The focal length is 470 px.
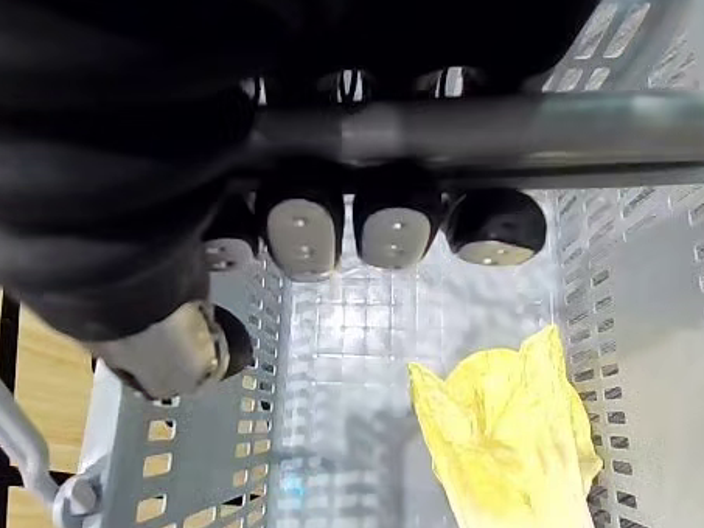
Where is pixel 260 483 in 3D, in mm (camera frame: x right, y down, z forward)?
(-61, 146, 301)

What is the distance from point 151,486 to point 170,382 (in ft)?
0.421

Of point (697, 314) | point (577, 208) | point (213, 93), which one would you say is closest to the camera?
point (213, 93)

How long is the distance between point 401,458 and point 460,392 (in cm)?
7.2

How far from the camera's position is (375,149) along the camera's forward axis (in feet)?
0.277

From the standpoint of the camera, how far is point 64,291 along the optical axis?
0.060 meters

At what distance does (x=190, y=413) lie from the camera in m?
0.217

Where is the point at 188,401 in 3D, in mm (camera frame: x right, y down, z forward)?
(-78, 66, 215)

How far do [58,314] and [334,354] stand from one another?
28.2cm

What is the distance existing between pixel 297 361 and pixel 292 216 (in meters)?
0.268

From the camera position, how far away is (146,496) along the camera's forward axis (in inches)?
7.23

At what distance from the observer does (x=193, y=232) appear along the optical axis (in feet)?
0.212

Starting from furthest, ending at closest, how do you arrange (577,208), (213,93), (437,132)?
1. (577,208)
2. (437,132)
3. (213,93)

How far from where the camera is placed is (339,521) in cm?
31.1

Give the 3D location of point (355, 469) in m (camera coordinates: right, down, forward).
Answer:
(0.002, 0.141, 0.318)

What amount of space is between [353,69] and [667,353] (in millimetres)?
226

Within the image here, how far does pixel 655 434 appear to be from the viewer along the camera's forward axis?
240 millimetres

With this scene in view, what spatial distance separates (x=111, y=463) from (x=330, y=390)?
18.6cm

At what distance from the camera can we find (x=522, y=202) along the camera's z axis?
0.313 ft

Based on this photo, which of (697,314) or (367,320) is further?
(367,320)

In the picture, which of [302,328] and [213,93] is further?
[302,328]

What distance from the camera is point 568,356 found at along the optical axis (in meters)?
0.324
